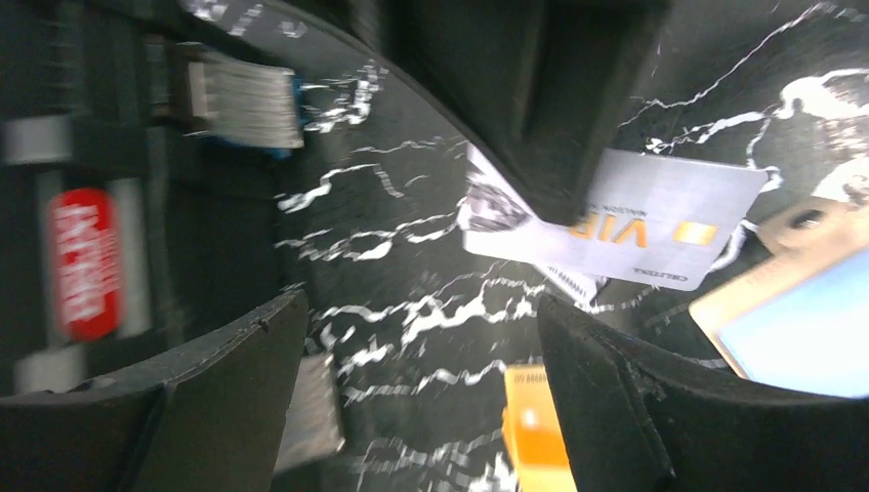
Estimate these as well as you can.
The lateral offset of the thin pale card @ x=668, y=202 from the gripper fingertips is 7.4 centimetres right.
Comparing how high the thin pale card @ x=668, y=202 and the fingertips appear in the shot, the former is higher.
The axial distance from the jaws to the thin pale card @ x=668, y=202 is 1.3 centimetres.
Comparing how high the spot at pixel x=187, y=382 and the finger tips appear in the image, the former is lower.
